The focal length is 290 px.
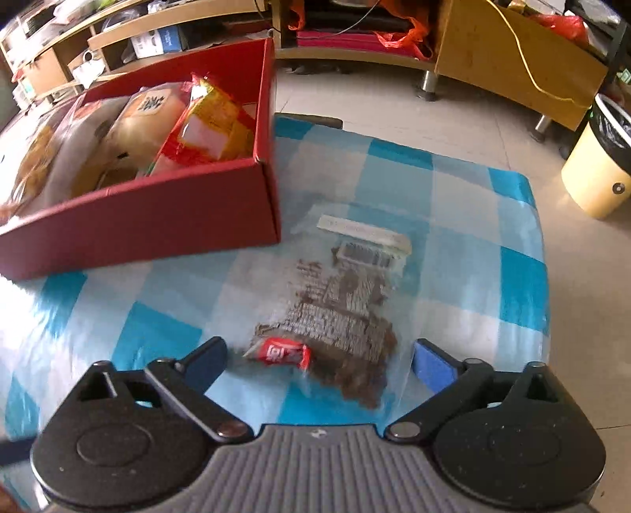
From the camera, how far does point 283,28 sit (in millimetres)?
550

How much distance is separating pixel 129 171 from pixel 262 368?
0.175 metres

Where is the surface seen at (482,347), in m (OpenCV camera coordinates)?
(0.097, 0.043, 0.150)

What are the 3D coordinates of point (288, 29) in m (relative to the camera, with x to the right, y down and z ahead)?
(-0.078, -0.627, 0.560)

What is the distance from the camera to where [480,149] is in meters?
0.606

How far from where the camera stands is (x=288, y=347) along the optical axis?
14.4cm

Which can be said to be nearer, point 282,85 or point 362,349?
point 362,349

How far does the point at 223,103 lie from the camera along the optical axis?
16.2cm

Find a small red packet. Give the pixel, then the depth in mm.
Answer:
(282,351), 143 mm

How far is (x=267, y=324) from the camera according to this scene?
157 mm

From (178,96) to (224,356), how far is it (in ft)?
0.605

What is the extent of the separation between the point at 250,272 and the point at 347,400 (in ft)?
0.296

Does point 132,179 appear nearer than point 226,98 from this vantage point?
No

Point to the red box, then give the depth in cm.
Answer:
(158,221), 14.0 cm

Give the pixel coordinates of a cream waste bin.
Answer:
[591,169]

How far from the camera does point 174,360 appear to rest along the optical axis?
92 millimetres

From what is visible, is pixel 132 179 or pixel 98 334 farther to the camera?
pixel 132 179

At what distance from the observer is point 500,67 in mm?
453

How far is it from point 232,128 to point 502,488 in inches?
8.03

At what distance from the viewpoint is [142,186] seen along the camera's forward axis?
0.377ft
